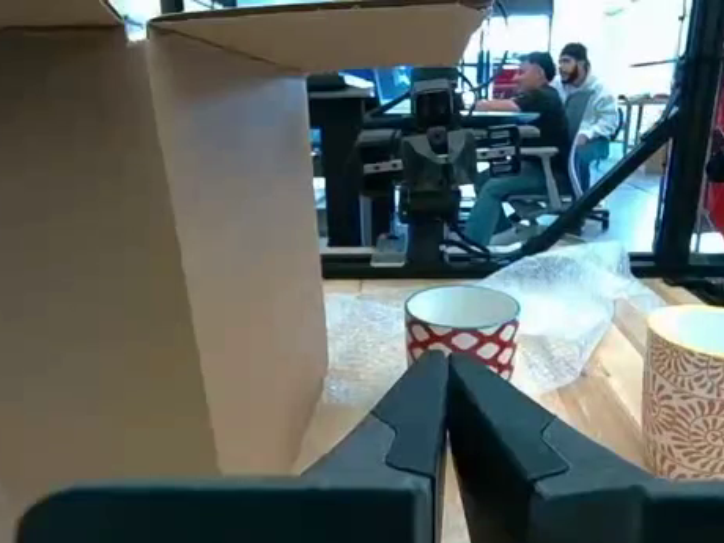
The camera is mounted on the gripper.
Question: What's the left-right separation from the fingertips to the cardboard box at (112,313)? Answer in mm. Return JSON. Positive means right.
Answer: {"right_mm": -132}

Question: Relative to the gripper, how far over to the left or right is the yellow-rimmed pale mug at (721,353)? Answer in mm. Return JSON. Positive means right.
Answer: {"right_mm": 183}

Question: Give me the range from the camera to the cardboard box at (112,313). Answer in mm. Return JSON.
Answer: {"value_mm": 210}

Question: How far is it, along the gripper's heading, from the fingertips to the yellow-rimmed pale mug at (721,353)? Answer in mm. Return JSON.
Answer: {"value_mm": 183}

